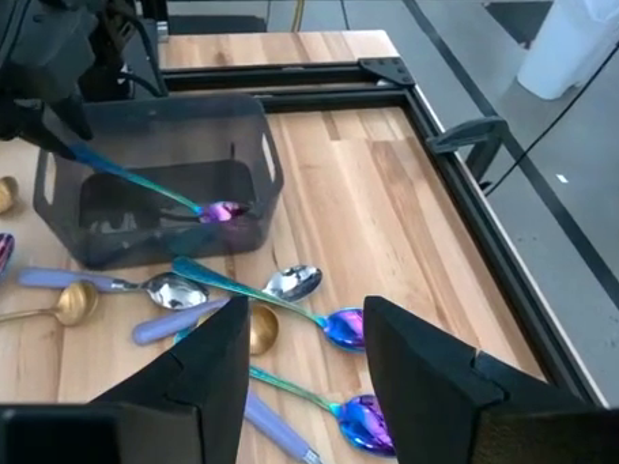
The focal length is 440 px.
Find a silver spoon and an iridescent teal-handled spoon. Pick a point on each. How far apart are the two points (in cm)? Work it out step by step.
Silver spoon: at (180, 294), depth: about 38.4 cm
Iridescent teal-handled spoon: at (339, 324), depth: about 36.8 cm
Difference across the image: about 13.8 cm
Depth difference = 38.4 - 36.8 = 1.6 cm
Distance = sqrt(difference across the image^2 + depth difference^2) = sqrt(13.8^2 + 1.6^2) = 13.9 cm
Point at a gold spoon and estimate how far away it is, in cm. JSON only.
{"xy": [0, 197], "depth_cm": 42.2}
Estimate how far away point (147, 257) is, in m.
0.396
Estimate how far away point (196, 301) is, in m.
0.384
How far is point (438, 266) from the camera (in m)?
0.432
